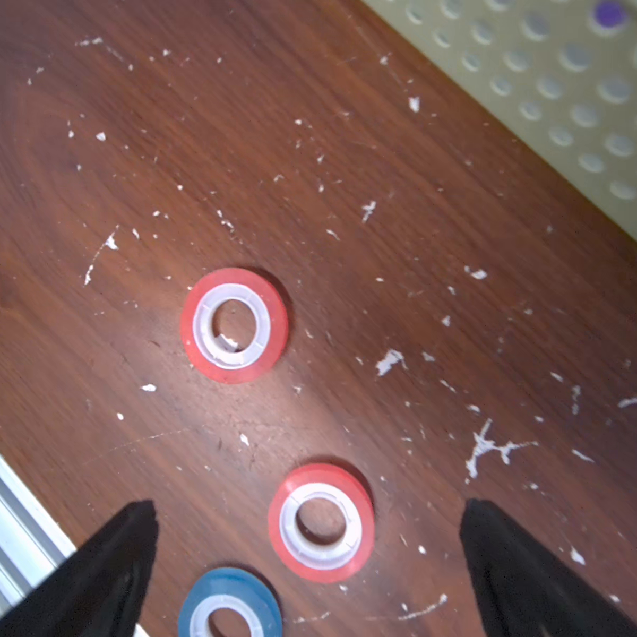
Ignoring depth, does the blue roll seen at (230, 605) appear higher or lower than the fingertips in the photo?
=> lower
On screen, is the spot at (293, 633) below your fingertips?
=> yes
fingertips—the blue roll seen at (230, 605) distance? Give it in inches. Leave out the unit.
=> 4.9
